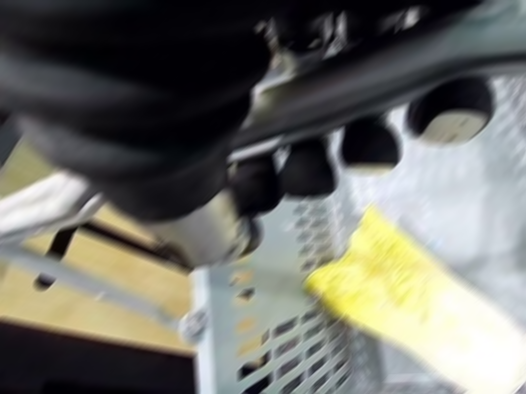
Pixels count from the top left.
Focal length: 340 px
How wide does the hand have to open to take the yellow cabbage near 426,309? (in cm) 7.2 cm
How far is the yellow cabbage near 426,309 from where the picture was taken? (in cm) 28.8 cm
